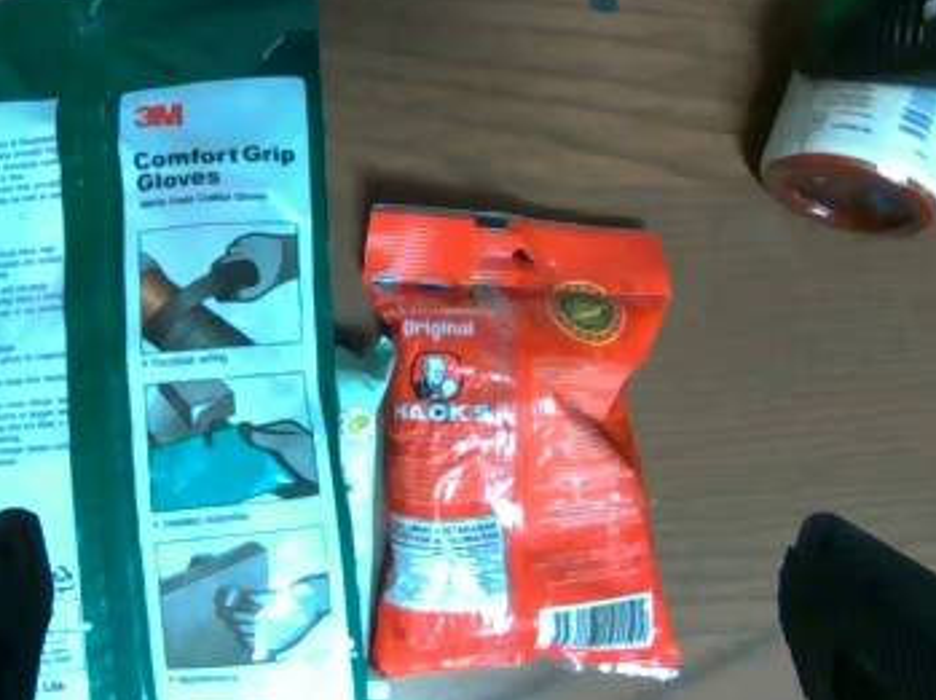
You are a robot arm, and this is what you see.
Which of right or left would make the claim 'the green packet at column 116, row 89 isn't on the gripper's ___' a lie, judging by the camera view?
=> Left
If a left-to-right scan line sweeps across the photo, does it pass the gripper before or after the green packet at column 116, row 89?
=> After
